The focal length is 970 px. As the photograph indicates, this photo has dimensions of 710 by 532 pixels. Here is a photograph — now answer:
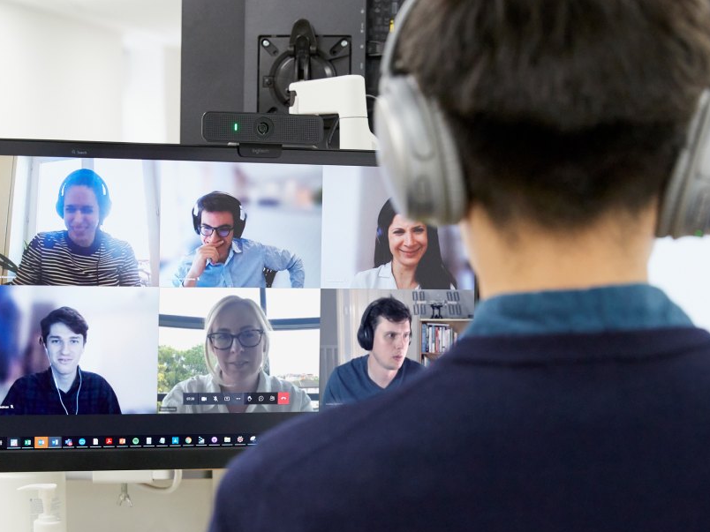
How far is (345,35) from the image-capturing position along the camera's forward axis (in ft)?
5.71

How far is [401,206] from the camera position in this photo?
1.83ft

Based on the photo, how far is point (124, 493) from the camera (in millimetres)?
1480

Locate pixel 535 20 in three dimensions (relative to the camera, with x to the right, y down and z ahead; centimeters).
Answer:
(8, -11, 45)

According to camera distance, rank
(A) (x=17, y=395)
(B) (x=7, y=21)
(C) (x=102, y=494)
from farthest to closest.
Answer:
(B) (x=7, y=21) → (C) (x=102, y=494) → (A) (x=17, y=395)

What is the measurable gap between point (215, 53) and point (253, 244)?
0.90 meters

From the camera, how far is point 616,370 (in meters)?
0.45

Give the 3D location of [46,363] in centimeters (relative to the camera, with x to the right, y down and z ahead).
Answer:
(-33, 10, 101)

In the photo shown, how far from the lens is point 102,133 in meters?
6.33

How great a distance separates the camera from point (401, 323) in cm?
110

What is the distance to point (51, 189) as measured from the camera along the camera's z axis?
101 cm

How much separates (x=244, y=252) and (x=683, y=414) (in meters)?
0.67

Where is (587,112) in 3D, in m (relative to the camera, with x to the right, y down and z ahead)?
(0.11, -0.07, 0.45)

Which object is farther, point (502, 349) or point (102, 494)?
point (102, 494)

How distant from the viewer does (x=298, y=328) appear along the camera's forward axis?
42.5 inches

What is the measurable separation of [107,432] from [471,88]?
2.32 ft

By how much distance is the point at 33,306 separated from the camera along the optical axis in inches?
39.8

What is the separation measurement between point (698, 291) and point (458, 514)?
0.87m

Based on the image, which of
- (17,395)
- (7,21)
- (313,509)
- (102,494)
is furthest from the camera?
(7,21)

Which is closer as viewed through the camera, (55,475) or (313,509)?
(313,509)

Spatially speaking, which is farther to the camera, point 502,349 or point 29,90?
point 29,90

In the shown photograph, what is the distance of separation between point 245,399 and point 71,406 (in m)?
0.19

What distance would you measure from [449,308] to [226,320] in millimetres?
252
